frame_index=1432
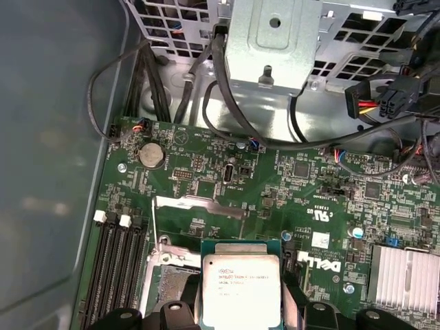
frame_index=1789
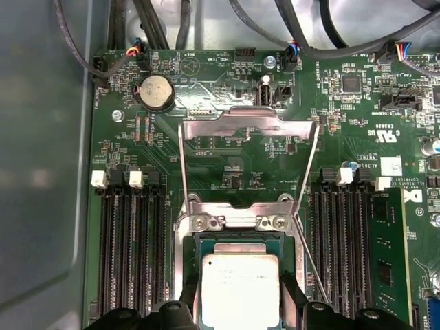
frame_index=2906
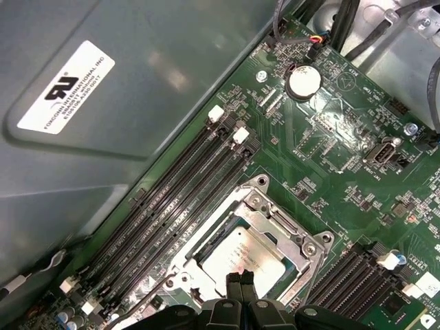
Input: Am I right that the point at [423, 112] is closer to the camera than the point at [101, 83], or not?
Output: no
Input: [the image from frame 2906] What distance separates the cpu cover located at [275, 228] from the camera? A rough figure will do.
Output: 17 cm
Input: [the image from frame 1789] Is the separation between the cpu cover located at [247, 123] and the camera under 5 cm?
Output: no
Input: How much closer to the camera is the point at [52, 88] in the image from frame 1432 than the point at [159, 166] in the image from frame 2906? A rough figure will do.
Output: 3 cm
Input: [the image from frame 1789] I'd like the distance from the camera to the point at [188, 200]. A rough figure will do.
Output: 16 cm
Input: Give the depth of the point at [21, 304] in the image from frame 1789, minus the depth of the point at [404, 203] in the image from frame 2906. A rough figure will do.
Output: -6 cm
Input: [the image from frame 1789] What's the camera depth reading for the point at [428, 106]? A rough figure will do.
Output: 17 cm
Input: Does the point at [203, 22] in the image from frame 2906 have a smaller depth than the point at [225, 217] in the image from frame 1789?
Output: yes
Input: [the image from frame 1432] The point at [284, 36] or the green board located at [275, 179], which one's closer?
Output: the point at [284, 36]
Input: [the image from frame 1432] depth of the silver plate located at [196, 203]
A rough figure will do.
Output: 22 cm
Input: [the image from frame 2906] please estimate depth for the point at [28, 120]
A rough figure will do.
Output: 7 cm
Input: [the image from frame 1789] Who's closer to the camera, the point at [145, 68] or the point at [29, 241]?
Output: the point at [29, 241]
